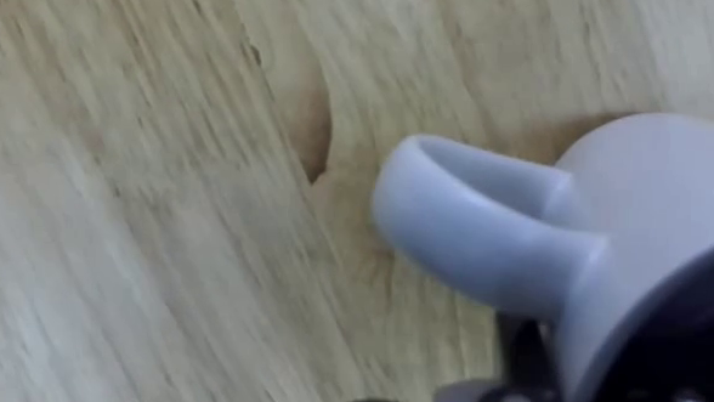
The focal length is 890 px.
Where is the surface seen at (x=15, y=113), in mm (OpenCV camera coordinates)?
(-92, -23, 247)

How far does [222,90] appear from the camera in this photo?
24.8 centimetres

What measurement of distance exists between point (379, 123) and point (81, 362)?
10.9cm

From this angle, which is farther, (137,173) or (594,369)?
(137,173)

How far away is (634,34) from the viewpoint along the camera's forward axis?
24.9 centimetres

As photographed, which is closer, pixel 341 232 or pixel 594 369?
pixel 594 369

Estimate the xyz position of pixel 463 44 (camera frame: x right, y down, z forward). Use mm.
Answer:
(29, -43, 248)

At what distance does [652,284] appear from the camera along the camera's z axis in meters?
0.136

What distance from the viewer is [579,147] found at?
0.238m

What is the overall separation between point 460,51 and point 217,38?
0.066m

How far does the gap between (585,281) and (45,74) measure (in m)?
0.160

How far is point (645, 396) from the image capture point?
5.09 inches

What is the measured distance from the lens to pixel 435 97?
0.249 m

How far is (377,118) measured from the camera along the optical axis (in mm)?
250

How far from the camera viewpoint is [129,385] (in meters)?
0.259

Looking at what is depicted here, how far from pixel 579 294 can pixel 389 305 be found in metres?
0.107
